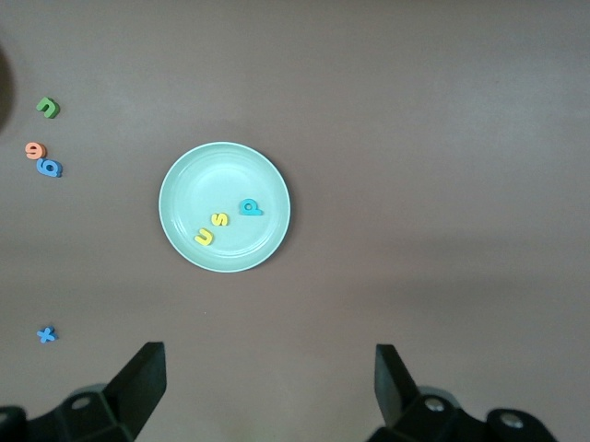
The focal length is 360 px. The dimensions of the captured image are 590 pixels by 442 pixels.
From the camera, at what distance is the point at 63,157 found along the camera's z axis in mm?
552

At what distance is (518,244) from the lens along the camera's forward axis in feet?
1.87

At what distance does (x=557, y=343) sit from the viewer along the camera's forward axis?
0.60 meters

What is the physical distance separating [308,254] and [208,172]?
20.2 cm

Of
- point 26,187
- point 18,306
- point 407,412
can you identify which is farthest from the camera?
point 18,306

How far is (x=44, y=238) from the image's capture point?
574 millimetres

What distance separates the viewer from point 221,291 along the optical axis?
0.59 meters

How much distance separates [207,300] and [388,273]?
0.987 feet

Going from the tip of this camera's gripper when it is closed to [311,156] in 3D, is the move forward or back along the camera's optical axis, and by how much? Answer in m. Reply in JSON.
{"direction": "forward", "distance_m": 0.385}

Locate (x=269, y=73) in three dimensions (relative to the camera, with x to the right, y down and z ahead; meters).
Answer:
(-0.041, -0.222, 0.528)

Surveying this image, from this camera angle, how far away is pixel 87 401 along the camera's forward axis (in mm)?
106

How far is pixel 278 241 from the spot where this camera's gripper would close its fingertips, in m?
0.39

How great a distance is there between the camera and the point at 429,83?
0.53 metres

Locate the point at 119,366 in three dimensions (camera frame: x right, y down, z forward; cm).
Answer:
(-30.9, 25.1, 61.4)

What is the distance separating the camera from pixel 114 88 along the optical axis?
0.53m

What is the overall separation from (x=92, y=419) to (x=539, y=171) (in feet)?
2.11

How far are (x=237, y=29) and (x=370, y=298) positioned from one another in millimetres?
463

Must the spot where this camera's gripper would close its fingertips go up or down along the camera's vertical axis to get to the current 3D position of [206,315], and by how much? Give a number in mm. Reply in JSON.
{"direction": "down", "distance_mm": 96}

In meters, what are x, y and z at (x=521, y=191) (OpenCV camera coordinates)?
(0.352, -0.048, 0.557)

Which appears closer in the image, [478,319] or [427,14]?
[427,14]

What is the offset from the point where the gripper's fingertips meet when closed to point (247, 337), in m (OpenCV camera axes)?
(-0.073, 0.135, 0.438)

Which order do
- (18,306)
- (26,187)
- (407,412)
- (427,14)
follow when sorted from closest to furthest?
(407,412), (427,14), (26,187), (18,306)

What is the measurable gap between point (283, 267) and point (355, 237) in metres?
0.13

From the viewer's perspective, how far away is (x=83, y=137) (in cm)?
54.6

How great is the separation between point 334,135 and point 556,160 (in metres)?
0.35

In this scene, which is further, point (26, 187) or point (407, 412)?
point (26, 187)
